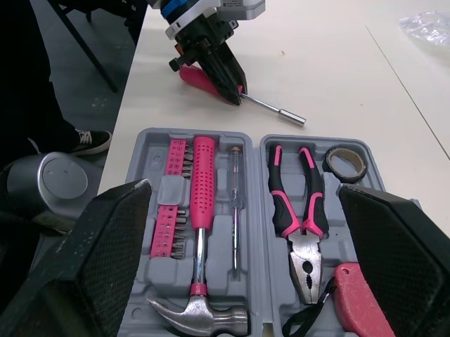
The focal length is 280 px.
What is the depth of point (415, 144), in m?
0.325
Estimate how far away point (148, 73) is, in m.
0.373
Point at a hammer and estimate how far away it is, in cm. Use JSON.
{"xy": [199, 319], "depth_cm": 19.6}
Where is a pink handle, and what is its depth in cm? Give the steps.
Pixel: (202, 189)
Opposite edges: (191, 183), (213, 183)
Apparent size = 213 - 191 = 22 px
Real size ≈ 2.1 cm
Depth = focal length · real size / apparent size = 280 · 2.1 / 22 = 26.7 cm
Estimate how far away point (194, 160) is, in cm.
27.7
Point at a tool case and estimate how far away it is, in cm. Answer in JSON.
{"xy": [263, 287], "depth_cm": 20.9}
